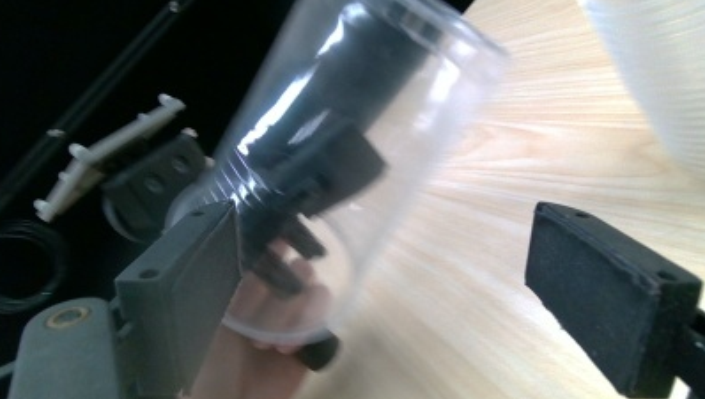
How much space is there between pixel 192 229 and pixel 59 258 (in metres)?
1.229

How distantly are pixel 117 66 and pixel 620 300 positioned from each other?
122.8 cm

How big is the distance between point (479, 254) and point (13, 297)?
1.265m

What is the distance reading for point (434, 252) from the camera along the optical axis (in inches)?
10.48

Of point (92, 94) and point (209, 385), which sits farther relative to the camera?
point (92, 94)

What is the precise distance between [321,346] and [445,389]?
0.068 metres

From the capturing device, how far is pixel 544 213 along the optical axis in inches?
3.70

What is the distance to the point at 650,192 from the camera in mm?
182

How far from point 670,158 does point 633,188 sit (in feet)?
0.066

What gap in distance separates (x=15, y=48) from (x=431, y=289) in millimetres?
1187

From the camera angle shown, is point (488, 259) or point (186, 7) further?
point (186, 7)

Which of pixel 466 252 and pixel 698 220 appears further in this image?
pixel 466 252

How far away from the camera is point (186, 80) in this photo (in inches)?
43.60

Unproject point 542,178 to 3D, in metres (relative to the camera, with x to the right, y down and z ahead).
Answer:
(0.117, -0.013, 0.237)

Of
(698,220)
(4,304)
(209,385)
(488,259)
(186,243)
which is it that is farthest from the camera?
(4,304)

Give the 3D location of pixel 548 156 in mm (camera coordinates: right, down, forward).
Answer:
(125, -27, 245)

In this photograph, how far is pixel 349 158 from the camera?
0.132 m

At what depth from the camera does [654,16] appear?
0.129 m

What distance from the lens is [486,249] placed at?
234 mm

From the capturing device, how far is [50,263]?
1.022 meters

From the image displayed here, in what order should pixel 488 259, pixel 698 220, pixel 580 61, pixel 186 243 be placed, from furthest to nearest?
1. pixel 580 61
2. pixel 488 259
3. pixel 698 220
4. pixel 186 243

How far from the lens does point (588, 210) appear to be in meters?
0.200

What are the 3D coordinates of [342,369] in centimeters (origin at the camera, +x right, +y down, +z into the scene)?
(-0.7, 11.5, 25.8)
